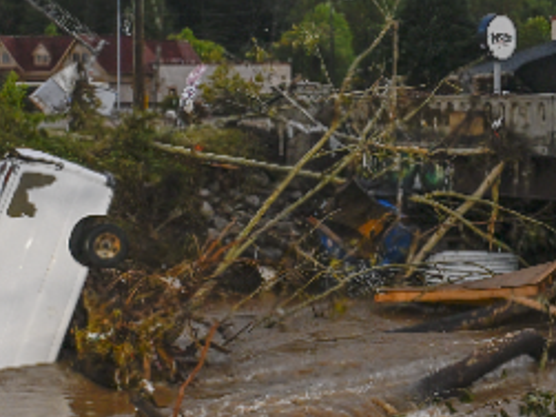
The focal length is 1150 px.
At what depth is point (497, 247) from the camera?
19179 mm

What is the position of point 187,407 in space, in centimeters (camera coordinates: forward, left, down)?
(1226, 90, 203)

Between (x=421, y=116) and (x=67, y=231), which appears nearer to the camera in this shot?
(x=67, y=231)

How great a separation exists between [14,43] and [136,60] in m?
60.7

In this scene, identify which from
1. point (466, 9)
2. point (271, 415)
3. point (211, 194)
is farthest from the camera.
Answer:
point (466, 9)

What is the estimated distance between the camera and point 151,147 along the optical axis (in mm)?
20383

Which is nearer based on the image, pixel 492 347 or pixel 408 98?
pixel 492 347

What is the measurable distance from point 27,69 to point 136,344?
70511mm

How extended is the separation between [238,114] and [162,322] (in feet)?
41.4

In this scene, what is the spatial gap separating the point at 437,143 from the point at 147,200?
5226 millimetres

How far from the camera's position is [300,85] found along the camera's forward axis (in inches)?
1009

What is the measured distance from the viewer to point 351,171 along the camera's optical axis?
20.6m

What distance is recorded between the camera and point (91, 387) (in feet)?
42.3

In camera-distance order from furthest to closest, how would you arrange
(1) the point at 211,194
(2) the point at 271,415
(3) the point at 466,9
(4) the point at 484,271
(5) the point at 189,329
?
1. (3) the point at 466,9
2. (1) the point at 211,194
3. (4) the point at 484,271
4. (5) the point at 189,329
5. (2) the point at 271,415

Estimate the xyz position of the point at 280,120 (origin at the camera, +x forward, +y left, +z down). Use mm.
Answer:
(23210, -59, -1745)

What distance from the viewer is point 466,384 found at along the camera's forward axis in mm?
11886

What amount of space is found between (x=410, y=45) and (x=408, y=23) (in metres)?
1.24

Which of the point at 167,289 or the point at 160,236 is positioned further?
the point at 160,236

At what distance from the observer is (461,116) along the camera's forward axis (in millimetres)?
20681

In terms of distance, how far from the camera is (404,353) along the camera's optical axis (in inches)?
564

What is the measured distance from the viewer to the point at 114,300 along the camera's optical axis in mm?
13363

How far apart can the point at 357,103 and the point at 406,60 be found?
100 feet

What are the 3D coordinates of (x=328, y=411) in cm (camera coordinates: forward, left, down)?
(1165, -52, 202)
